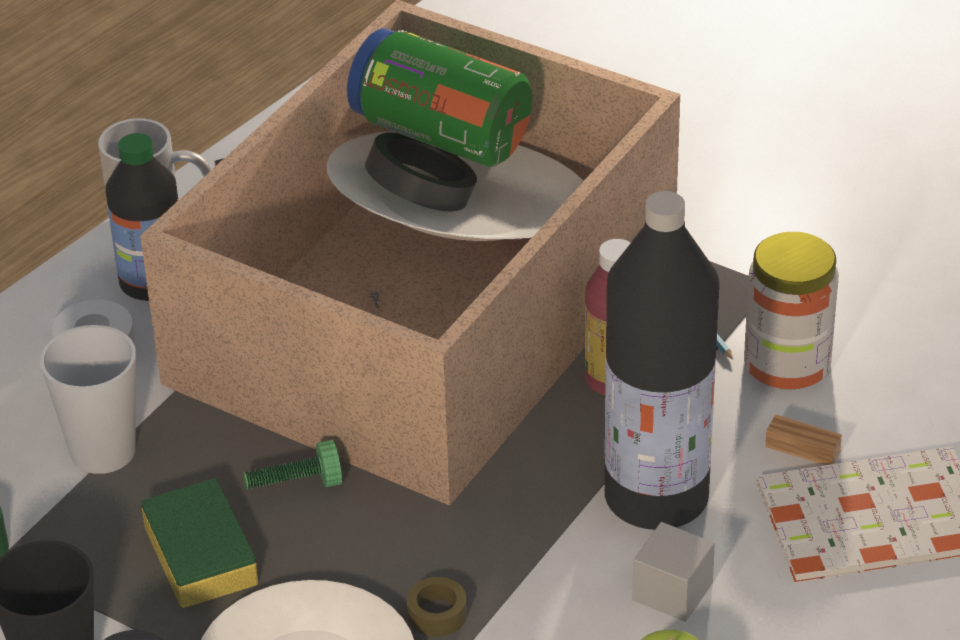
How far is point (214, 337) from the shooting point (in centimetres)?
227.2

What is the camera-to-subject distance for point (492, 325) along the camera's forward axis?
2187mm

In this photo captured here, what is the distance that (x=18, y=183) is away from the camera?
3.874 metres

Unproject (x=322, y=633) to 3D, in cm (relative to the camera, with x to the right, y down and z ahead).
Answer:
(-12.5, 25.0, 212.5)

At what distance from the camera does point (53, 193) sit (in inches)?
151.74

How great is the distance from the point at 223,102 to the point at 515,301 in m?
1.872

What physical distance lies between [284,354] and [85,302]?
0.269 m

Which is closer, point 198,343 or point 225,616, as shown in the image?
point 225,616

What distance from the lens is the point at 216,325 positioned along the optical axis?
2260mm

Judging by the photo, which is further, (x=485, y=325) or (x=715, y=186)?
(x=715, y=186)

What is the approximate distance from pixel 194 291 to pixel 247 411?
126 mm

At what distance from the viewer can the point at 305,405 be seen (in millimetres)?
2260

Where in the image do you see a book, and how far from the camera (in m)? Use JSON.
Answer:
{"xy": [866, 513], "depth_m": 2.206}

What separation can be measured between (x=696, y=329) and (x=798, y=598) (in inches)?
9.71

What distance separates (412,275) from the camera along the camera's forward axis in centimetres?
245.5

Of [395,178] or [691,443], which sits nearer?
[691,443]

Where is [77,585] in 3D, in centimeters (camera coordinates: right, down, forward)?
(-31.4, 20.7, 208.0)

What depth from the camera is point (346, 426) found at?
224.6 centimetres

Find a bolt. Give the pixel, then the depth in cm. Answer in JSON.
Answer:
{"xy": [301, 469], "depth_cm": 223.9}
